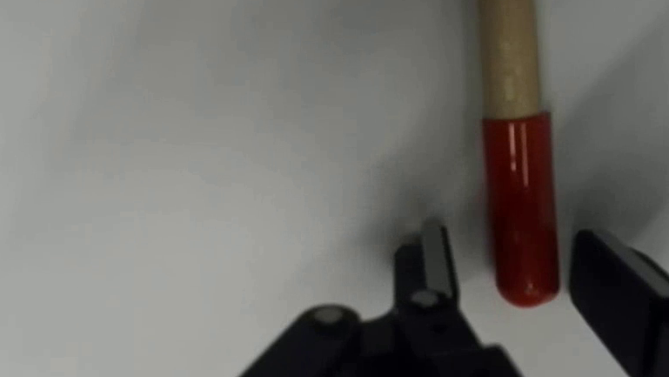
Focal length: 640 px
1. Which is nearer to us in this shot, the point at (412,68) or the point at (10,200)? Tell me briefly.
The point at (412,68).
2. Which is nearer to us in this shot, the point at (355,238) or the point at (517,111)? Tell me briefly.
The point at (517,111).
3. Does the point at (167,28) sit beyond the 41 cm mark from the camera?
no
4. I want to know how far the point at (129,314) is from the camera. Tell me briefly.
19.1 cm or so.
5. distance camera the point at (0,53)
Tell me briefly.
17.8 cm or so.
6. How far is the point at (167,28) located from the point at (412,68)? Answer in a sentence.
It's about 6.4 cm.
